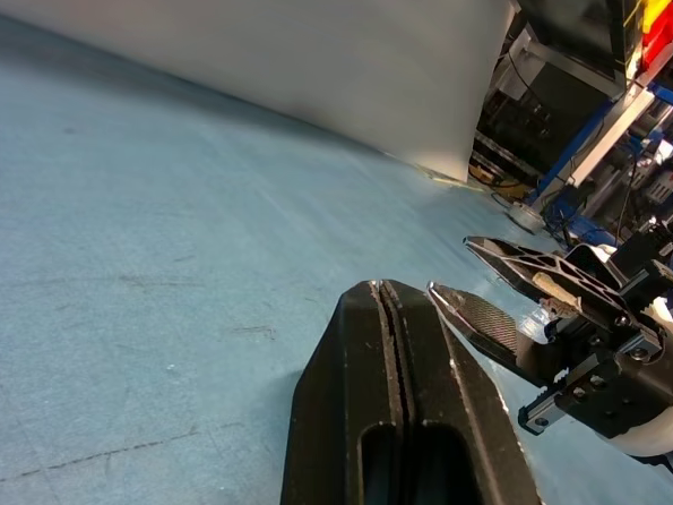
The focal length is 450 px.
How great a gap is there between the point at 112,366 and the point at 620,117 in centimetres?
124.7

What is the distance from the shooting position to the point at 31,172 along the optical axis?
0.257m

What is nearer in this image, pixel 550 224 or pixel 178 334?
pixel 178 334

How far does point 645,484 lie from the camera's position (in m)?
0.342

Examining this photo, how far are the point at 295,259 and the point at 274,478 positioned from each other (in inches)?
7.17

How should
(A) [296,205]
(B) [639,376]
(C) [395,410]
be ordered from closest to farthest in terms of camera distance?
1. (C) [395,410]
2. (B) [639,376]
3. (A) [296,205]

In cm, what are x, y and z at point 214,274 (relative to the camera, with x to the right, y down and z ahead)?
(-7.3, 1.4, 27.0)

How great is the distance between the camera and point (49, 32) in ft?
1.485

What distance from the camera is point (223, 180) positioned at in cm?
38.8

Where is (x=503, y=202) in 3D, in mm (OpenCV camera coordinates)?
(466, -139, 1235)

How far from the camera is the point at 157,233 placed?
273mm

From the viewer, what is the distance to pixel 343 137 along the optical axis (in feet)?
2.655

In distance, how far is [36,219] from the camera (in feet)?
0.749

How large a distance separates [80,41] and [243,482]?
1.631ft

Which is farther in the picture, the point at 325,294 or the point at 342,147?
the point at 342,147

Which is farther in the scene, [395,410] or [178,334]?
[178,334]

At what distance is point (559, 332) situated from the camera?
21.7cm

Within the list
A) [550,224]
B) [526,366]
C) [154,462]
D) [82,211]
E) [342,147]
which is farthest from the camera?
[550,224]

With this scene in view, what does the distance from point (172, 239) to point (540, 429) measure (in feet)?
0.755

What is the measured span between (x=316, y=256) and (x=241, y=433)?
0.628 ft

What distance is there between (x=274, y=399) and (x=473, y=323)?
0.328 feet

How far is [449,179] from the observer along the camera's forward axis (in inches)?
41.63

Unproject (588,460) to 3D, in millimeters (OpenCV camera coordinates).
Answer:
(188, 155, 326)
